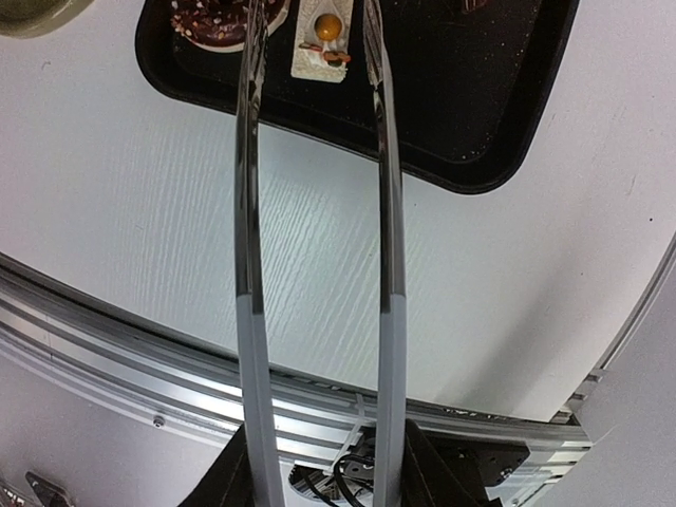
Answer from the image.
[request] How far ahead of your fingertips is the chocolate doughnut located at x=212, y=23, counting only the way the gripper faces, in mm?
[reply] 137 millimeters
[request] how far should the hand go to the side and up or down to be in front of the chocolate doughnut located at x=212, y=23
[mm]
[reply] Left 60 millimeters, then up 127 millimeters
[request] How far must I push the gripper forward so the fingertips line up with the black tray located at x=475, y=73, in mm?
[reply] 163 millimeters
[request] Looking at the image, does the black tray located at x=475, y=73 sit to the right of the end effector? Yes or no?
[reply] Yes
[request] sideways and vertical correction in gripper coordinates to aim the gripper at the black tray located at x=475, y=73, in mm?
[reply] Right 93 millimeters, then up 102 millimeters
